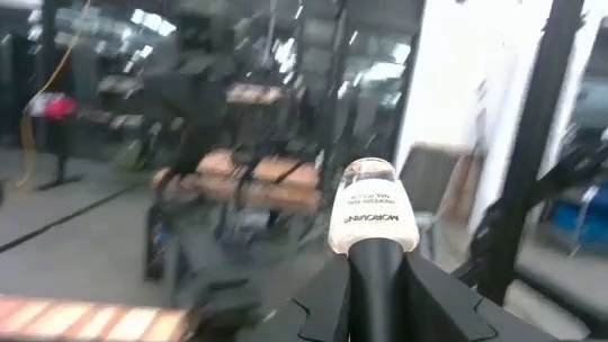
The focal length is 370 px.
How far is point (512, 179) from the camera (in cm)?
46.6
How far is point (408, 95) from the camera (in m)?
4.47
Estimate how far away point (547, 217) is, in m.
4.61
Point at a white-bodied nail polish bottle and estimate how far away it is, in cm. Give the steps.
Pixel: (374, 214)
Edges: (333, 206), (410, 204)
Span in the image = √((410 - 333)² + (206 - 204)²) = 77 px
Physical span ≈ 2.6 cm
Distance = focal length × physical span / span in the image = 370 × 2.6 / 77 = 12.5 cm
